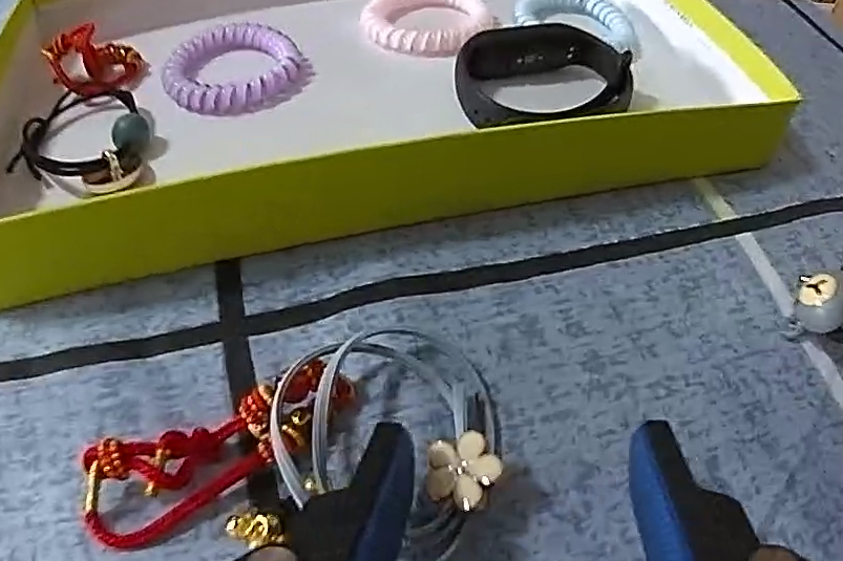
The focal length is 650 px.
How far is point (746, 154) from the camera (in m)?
0.217
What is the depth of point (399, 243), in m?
0.177
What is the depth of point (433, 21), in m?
0.255
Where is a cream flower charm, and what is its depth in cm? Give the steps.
Location: (461, 471)
Edges: (462, 511), (467, 431)
Size in pixels = √((467 − 462)² + (511 − 431)²) = 80 px
Real size ≈ 1.6 cm
Distance from the camera = focal length × real size ÷ size in pixels = 650 × 1.6 ÷ 80 = 13.0 cm
